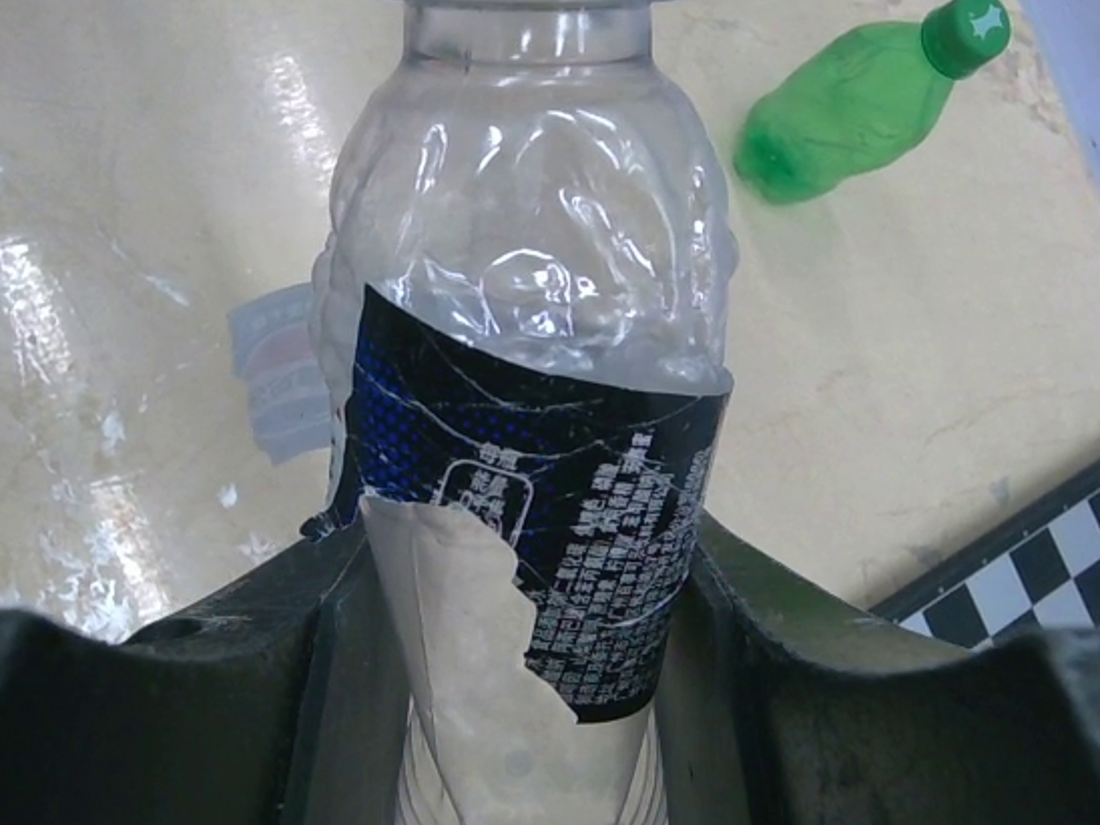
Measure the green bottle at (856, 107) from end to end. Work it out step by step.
Actual size ~ 15.6 cm
Edge pixels: (754, 186), (996, 1)
Size in the image = sqrt((996 - 754)**2 + (186 - 1)**2) = 305 px
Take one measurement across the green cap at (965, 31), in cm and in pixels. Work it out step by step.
Actual size ~ 2.9 cm
Edge pixels: (947, 4), (986, 63)
Size in the image = sqrt((986 - 947)**2 + (63 - 4)**2) = 71 px
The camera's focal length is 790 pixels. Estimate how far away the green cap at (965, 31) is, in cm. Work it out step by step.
Depth = focal length * actual size / size in the image = 790 * 2.9 / 71 = 32.3 cm
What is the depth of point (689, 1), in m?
0.468
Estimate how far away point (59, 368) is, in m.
0.355
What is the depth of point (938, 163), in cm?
50.6
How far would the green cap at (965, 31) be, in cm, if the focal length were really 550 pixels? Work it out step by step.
Depth = focal length * actual size / size in the image = 550 * 2.9 / 71 = 22.5 cm
